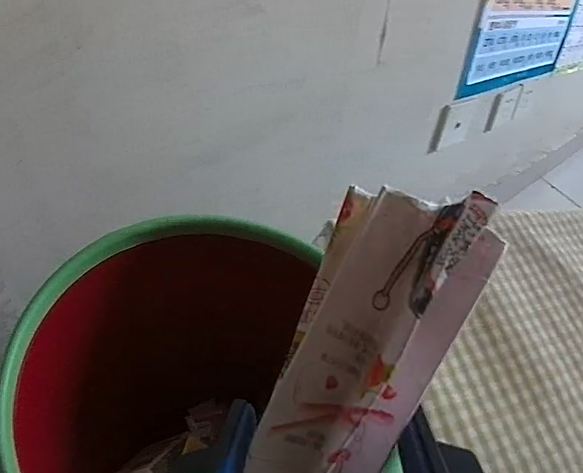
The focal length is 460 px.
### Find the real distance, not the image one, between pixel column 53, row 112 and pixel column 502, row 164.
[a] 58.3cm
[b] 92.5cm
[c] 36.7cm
[b]

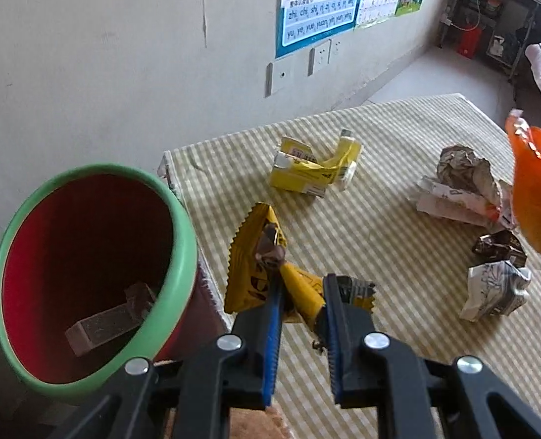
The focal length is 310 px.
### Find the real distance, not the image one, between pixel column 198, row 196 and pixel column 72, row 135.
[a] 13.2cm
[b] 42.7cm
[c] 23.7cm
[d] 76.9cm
[c]

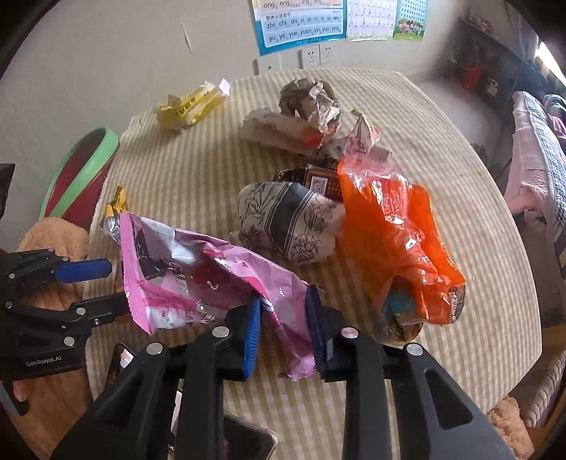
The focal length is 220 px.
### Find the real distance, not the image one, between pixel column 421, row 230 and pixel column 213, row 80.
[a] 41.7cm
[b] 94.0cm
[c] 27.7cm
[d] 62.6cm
[d]

